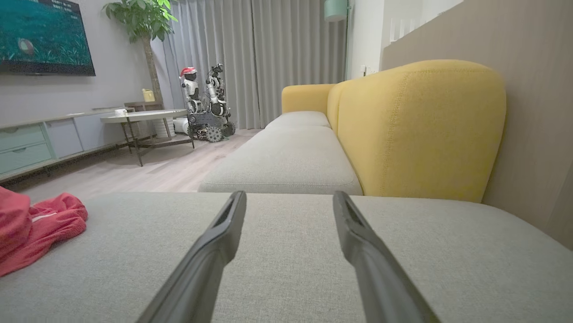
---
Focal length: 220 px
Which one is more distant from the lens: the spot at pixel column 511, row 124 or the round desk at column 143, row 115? The round desk at column 143, row 115
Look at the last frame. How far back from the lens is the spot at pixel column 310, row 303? 26.0 cm
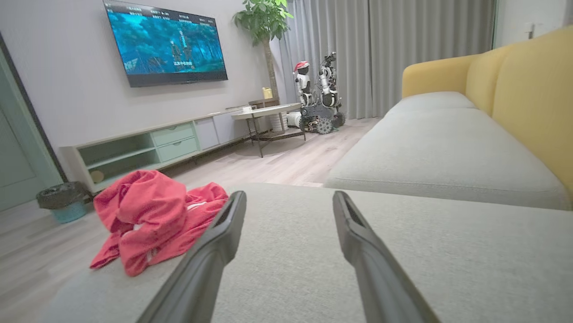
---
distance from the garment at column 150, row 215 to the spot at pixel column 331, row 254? 28.9 cm
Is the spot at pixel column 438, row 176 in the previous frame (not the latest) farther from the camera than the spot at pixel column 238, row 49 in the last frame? No
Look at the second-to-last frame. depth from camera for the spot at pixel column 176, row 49 362.6 cm
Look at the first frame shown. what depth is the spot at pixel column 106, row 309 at 26.5 cm
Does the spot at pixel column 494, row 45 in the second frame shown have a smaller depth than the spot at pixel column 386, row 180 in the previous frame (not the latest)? No
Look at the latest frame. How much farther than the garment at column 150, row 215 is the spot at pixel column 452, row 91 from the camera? 182.6 cm
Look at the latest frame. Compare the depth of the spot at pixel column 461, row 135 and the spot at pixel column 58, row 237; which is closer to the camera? The spot at pixel column 461, row 135
